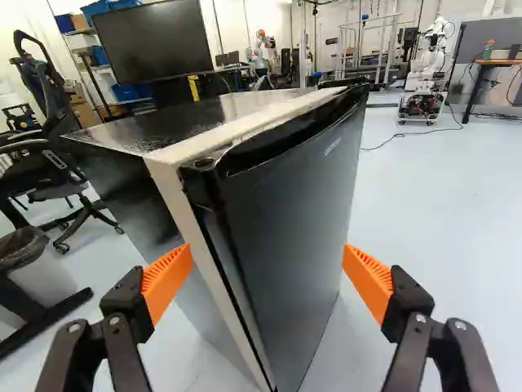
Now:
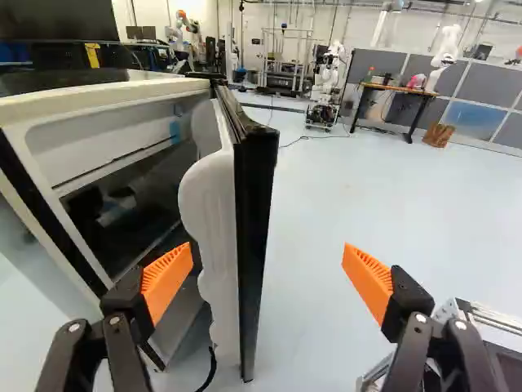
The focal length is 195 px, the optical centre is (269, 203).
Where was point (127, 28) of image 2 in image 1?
[216, 57]
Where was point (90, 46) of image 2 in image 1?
[192, 78]
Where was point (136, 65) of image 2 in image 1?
[226, 89]
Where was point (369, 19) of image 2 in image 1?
out of view
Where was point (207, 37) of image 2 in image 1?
[282, 50]
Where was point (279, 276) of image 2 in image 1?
hidden
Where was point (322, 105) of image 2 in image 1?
[422, 94]
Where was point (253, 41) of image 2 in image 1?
[327, 41]
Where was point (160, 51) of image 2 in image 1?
[242, 72]
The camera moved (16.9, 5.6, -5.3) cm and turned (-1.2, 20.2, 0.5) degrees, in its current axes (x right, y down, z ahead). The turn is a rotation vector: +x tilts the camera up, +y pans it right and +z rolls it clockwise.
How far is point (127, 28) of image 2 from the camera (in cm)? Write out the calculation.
Same point in image 1: (216, 57)
Lens distortion: too large to triangulate
Depth by eye ≈ 516.9 cm
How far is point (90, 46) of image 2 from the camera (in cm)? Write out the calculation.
Same point in image 1: (192, 78)
Lens distortion: too large to triangulate
Depth by eye ≈ 297.6 cm
